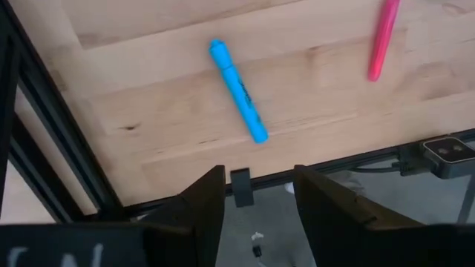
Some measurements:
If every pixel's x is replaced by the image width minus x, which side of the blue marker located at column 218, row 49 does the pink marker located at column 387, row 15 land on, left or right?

Left

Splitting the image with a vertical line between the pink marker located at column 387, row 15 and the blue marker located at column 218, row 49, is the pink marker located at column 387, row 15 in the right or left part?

Right

